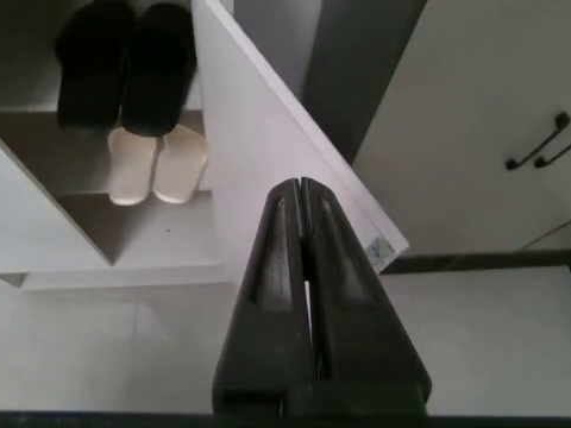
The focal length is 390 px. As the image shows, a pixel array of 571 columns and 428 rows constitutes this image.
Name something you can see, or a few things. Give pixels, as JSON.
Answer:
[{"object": "open door", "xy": [287, 131]}]

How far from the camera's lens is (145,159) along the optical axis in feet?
2.43

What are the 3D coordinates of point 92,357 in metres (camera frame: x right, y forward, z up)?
(-0.470, 0.927, -0.349)

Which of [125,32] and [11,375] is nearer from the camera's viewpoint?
[125,32]

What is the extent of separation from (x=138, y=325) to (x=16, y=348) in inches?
11.77

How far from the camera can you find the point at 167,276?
100.6 centimetres

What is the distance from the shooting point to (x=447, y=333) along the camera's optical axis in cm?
101.8

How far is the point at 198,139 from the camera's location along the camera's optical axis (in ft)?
2.47

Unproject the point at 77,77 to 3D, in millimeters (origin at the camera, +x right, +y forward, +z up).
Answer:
(-294, 538, 193)

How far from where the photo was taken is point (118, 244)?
921 millimetres

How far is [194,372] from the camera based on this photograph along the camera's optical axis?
92.4cm

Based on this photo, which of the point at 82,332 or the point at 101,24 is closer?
the point at 101,24

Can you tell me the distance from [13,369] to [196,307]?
453 mm

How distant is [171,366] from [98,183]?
0.48 meters

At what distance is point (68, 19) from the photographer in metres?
0.58

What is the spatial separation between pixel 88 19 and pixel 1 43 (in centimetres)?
13.6

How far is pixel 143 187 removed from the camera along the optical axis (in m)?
0.72

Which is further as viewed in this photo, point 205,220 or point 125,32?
point 205,220
